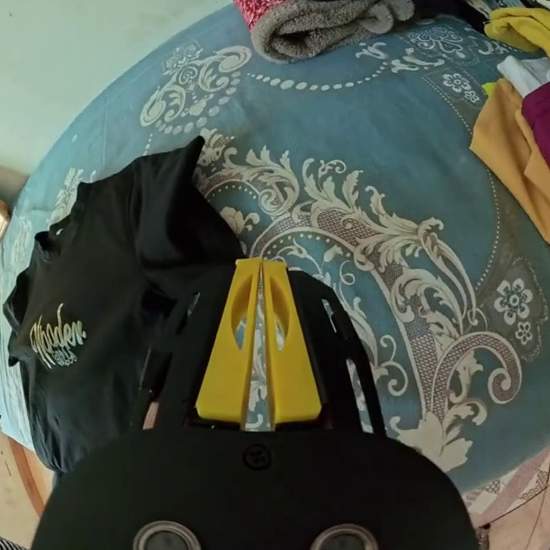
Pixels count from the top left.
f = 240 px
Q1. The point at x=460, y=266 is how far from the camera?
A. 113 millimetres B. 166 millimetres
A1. B.

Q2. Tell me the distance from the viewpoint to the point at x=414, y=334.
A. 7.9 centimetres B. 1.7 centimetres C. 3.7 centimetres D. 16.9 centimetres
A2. D.

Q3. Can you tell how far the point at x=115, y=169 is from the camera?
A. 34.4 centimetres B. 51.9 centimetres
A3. A.

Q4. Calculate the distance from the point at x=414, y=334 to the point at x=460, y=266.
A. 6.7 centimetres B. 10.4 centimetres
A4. A.

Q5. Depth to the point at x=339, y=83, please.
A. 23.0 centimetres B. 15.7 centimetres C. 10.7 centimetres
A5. A.

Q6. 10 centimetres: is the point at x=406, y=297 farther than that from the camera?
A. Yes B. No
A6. A.

